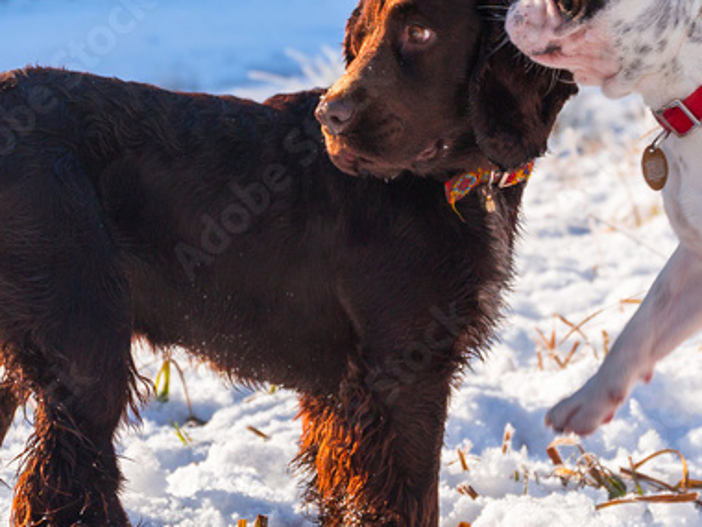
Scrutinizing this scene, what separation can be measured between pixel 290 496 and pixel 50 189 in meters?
1.17

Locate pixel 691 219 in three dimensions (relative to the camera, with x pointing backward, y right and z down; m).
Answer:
(-2.44, 0.73, -0.09)

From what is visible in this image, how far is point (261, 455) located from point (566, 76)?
1.46m

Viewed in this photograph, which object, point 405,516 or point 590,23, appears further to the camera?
point 405,516

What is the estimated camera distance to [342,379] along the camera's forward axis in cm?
280

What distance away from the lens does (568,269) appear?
524 cm

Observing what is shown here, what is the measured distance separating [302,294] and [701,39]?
107 cm

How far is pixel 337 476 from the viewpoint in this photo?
2838mm

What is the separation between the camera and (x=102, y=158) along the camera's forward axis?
103 inches

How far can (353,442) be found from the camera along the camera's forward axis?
2759 mm

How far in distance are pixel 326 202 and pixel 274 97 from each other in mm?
445

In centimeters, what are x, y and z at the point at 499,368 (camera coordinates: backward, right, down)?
(-413, 53, 37)

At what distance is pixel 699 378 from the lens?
12.3 ft

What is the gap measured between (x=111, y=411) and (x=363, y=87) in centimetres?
89

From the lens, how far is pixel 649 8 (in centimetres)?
228

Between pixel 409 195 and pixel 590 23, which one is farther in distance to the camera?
pixel 409 195

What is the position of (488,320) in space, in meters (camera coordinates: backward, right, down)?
(-2.75, 0.33, 0.13)

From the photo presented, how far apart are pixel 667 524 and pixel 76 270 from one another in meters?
1.55

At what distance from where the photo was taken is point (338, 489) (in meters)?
2.85

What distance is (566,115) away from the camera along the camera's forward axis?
9570 mm
